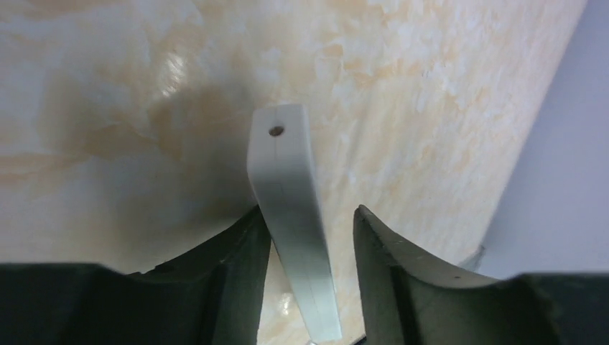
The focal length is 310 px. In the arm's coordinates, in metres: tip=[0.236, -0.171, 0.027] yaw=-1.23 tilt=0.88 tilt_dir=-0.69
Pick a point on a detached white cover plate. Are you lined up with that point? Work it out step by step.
Detached white cover plate: at (280, 154)
Where the gripper would land, going straight down: (284, 199)
Error right in the image ≈ -0.037 m
Error up in the image ≈ 0.048 m
Image right, in the arm's axes = (cos(yaw), sin(yaw)) = (cos(-1.23), sin(-1.23)) = (0.334, -0.942)
Image up, in the arm's axes = (-sin(yaw), cos(yaw)) = (0.942, 0.334)
Move = error right * image right + error up * image up = -0.037 * (0.334, -0.942) + 0.048 * (0.942, 0.334) = (0.033, 0.051) m
New position = tip + move = (0.236, -0.171) + (0.033, 0.051) = (0.269, -0.120) m
Distance to move = sqrt(0.033^2 + 0.051^2) = 0.061 m
Lined up (within 0.02 m)? 0.061 >= 0.02, so no
